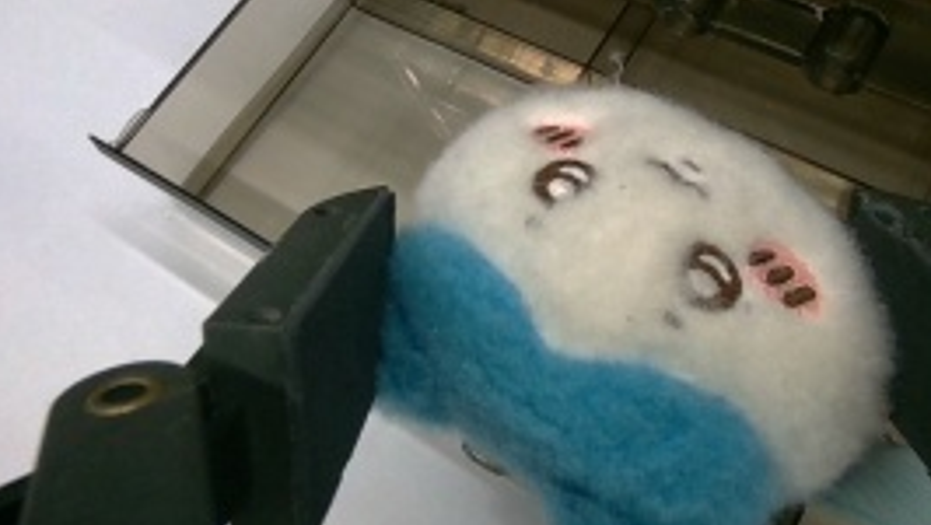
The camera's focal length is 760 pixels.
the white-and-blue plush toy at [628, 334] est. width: 5 cm
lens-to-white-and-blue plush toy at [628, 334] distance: 7 cm
